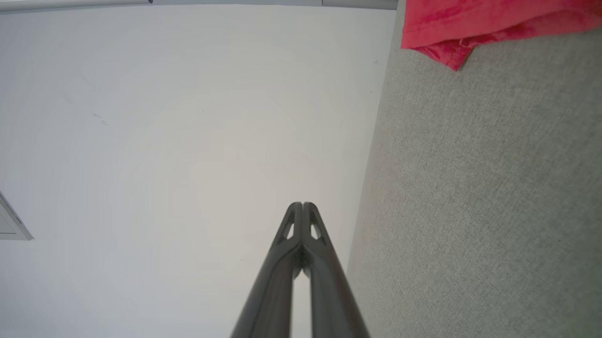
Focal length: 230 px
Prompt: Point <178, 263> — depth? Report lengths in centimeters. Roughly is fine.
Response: 71 centimeters.

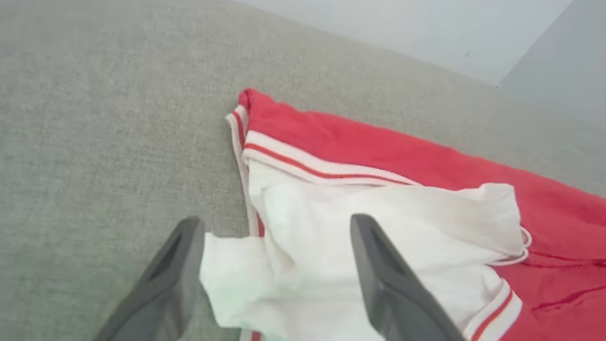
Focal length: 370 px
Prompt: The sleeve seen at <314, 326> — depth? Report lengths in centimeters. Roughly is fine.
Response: 15 centimeters.

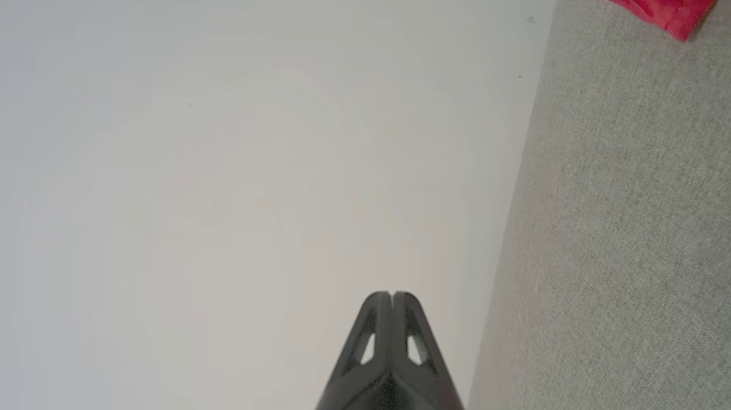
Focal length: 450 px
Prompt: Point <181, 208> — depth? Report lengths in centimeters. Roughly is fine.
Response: 66 centimeters.

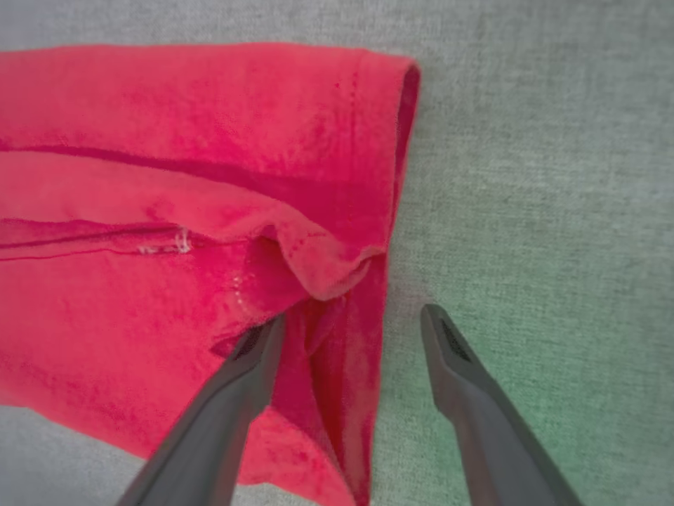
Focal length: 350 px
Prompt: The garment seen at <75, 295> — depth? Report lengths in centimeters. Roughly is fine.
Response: 15 centimeters.

